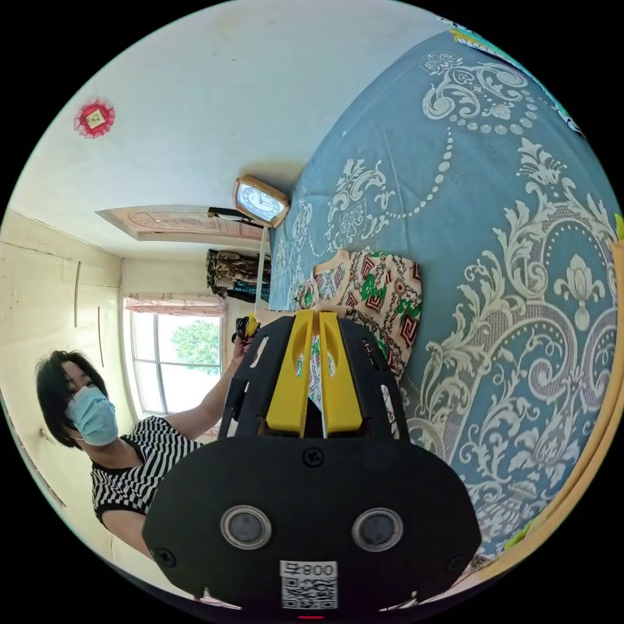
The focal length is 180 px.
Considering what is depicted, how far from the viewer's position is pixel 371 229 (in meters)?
0.362

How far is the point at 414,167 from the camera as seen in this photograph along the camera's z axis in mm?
233

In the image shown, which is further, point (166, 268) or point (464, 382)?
point (166, 268)

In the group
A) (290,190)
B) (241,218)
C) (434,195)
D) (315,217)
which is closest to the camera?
(434,195)

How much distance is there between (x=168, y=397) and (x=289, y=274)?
473.6 cm

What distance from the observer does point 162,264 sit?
2842 mm

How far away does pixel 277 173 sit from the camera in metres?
0.874

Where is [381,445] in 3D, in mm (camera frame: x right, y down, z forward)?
(21, 41, 46)

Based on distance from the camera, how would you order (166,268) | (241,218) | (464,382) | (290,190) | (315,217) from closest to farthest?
1. (464,382)
2. (315,217)
3. (290,190)
4. (241,218)
5. (166,268)

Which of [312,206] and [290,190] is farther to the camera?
[290,190]

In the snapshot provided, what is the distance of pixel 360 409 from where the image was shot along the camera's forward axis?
0.063 meters

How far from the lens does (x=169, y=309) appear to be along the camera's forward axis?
2.989 meters

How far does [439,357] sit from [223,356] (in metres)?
4.015

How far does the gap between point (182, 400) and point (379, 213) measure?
5.116 metres

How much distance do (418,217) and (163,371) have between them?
195.82 inches

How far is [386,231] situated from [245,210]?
1326 mm

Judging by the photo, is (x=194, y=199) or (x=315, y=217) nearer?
(x=315, y=217)

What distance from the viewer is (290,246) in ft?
3.236

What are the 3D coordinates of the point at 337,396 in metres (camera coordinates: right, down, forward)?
(0.009, 0.032, 0.068)

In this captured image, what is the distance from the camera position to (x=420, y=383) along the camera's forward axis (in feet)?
0.769

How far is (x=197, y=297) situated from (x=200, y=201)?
250.9 centimetres

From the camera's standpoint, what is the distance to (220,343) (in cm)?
352.3

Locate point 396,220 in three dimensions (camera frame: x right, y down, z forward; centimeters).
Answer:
(15.5, -18.0, 29.2)
